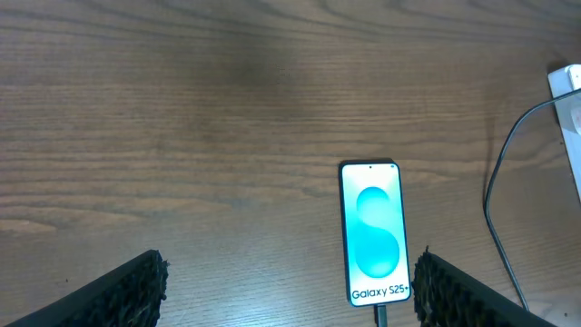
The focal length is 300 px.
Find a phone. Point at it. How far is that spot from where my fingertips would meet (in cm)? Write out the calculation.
Where the fingertips would meet: at (289, 268), depth ≈ 9.5 cm
Phone: at (369, 181), depth ≈ 34.0 cm
Forward = object depth - fingertip depth = 34.0 - 9.5 = 24.5 cm
Right of the fingertips ≈ 9.0 cm
Down from the fingertips ≈ -1.4 cm
Straight-line distance = sqrt(forward^2 + right^2 + down^2) = sqrt(24.5^2 + 9.0^2 + (-1.4)^2) = 26.1 cm
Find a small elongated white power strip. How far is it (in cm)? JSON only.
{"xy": [564, 77], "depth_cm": 42.4}
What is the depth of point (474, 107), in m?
0.403
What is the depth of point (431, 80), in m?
0.393
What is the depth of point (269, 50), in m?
0.345
